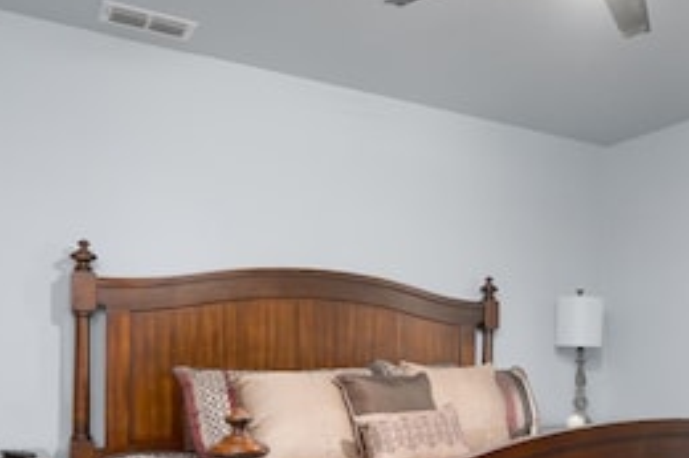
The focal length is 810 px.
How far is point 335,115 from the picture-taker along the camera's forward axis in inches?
166

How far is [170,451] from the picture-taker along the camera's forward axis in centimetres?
350

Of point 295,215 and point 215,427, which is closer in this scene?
point 215,427

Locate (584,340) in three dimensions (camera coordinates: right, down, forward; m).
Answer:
(1.34, 0.62, 4.35)

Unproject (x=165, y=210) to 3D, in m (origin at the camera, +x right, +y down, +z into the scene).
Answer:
(-0.75, -0.06, 3.79)

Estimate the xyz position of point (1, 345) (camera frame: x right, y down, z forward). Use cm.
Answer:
(-133, 49, 348)

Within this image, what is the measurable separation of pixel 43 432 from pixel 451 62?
236 centimetres

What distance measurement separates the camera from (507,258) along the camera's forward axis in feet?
15.0

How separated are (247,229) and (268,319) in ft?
1.43

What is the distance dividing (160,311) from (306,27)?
1.33 meters

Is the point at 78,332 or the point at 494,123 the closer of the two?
the point at 78,332

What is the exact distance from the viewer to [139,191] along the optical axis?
3.76 meters

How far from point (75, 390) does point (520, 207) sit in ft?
8.33

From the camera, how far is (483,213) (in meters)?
4.54

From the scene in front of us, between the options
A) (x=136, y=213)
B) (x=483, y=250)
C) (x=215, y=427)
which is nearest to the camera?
(x=215, y=427)

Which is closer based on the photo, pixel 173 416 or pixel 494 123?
pixel 173 416

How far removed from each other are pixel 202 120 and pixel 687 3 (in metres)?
2.14

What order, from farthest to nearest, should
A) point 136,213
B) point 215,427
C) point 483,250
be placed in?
point 483,250 → point 136,213 → point 215,427

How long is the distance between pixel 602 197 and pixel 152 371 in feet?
9.46

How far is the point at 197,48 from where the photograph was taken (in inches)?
152

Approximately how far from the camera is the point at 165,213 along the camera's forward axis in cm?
379

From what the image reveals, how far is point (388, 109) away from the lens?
4349mm

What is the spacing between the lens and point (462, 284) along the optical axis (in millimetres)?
4418
